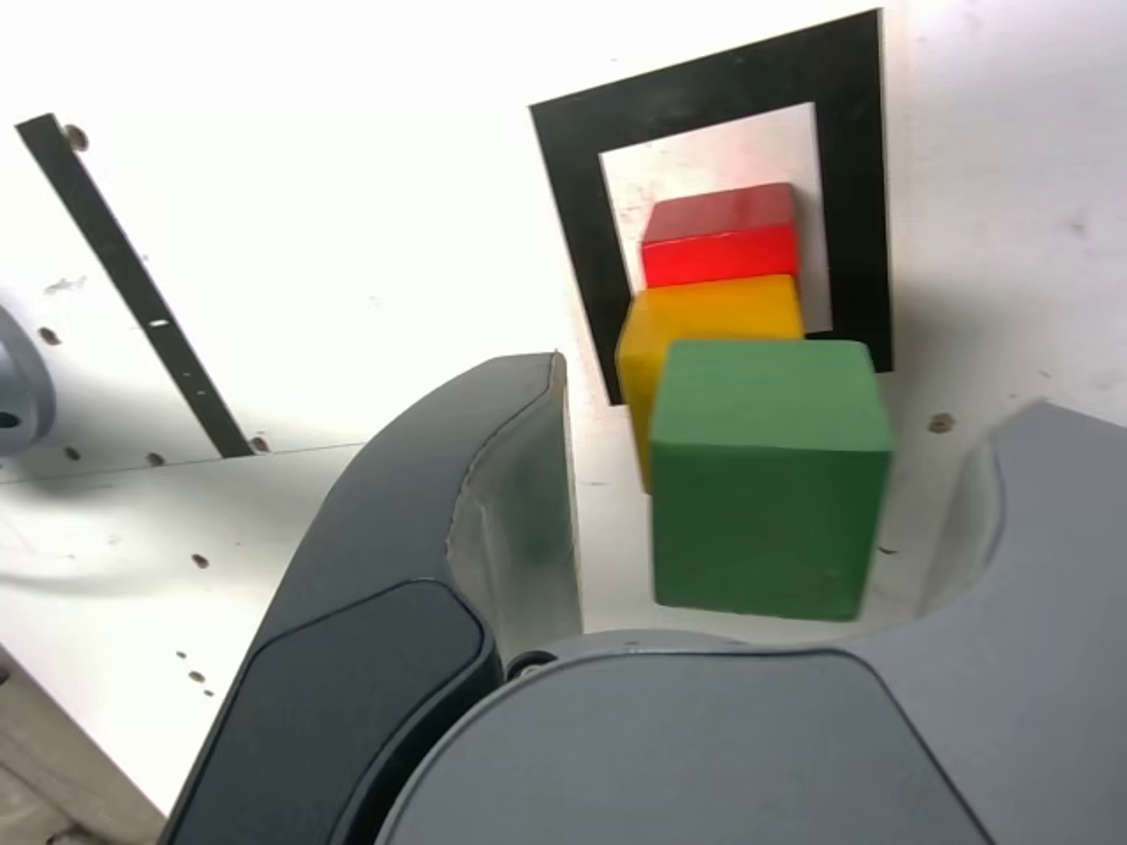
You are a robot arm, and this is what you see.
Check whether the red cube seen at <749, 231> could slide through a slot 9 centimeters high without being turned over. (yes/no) yes
